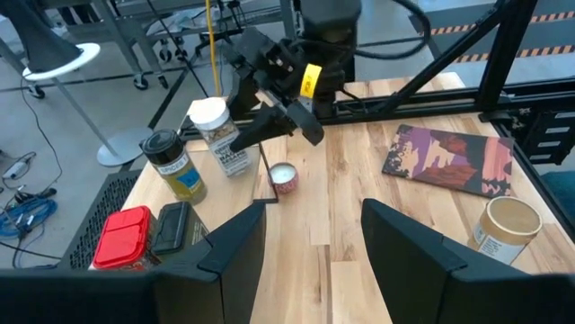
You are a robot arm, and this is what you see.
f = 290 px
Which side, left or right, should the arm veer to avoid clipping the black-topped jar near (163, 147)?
Right.
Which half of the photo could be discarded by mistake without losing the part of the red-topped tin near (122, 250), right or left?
Right.
